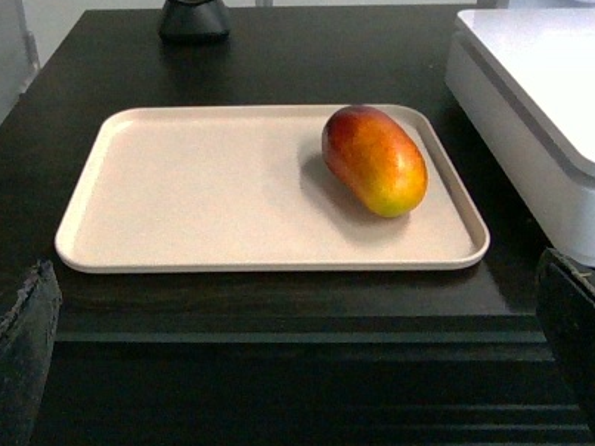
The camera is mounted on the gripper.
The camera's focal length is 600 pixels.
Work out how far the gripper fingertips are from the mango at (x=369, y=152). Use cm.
35.0

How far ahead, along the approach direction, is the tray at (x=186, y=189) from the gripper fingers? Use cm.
32.4

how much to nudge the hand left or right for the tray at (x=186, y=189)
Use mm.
left 53

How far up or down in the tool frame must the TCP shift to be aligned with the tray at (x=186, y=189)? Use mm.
down 216

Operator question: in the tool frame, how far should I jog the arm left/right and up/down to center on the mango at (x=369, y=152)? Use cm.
right 8.7, down 16.4

